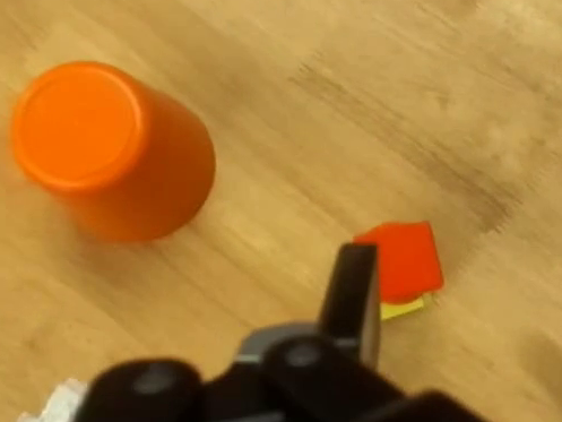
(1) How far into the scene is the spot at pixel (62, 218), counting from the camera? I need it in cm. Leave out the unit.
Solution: 43.9
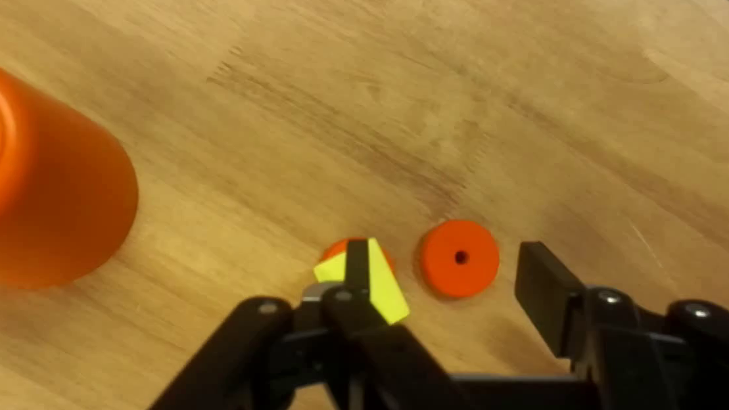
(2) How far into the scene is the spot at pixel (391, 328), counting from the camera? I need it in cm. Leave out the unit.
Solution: 10.1
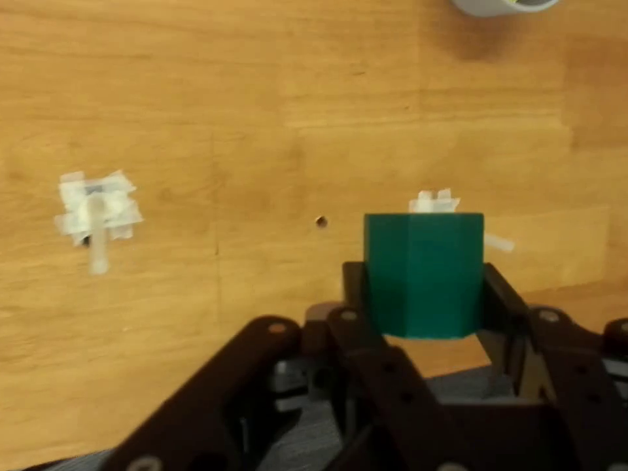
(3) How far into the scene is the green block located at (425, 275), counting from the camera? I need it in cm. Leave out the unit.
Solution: 14.4
